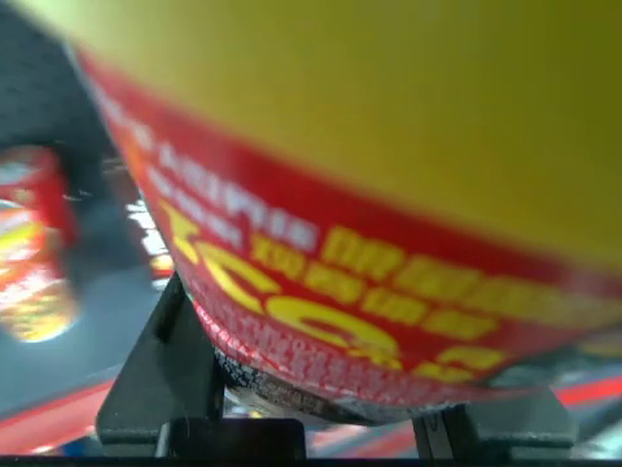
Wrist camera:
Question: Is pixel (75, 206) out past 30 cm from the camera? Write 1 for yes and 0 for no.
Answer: 1

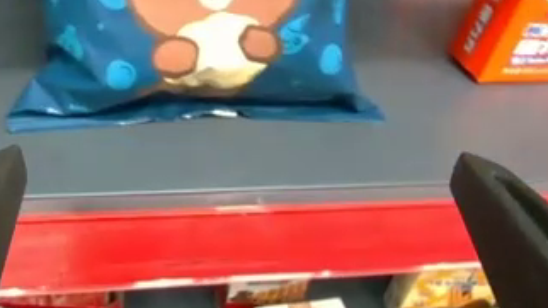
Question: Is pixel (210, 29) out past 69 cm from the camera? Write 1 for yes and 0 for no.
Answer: 0

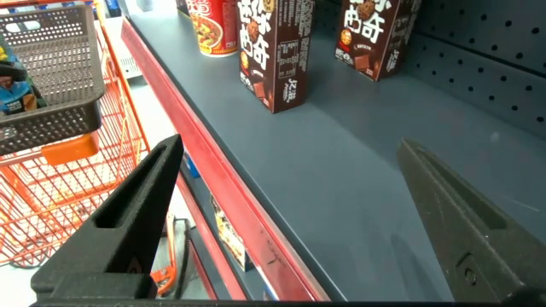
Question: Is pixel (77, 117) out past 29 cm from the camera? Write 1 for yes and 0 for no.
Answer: 1

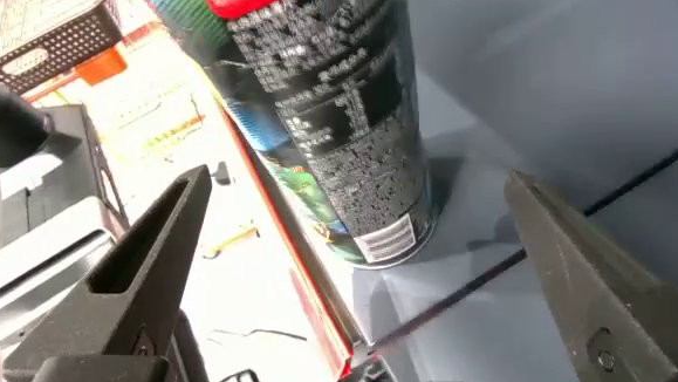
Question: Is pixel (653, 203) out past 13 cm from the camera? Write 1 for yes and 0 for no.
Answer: 1

